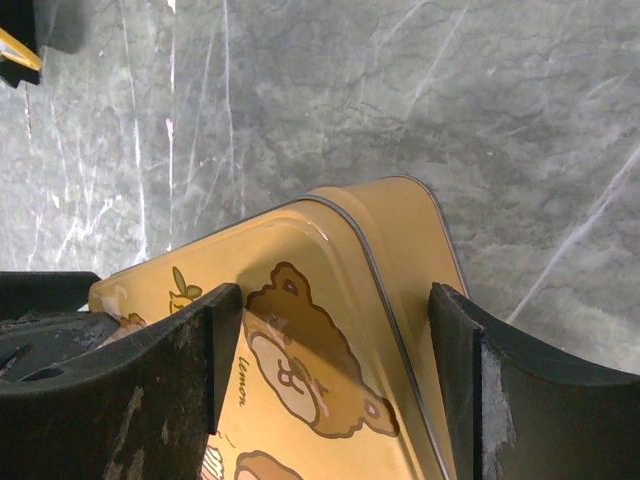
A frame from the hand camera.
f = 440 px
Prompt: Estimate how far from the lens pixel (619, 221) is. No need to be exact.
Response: Approximately 13 centimeters

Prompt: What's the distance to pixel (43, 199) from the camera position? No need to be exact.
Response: Approximately 44 centimeters

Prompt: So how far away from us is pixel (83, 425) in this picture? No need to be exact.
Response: Approximately 6 centimeters

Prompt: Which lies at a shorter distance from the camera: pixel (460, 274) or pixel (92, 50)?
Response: Pixel (460, 274)

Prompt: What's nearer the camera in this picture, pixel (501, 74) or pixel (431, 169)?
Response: Pixel (501, 74)

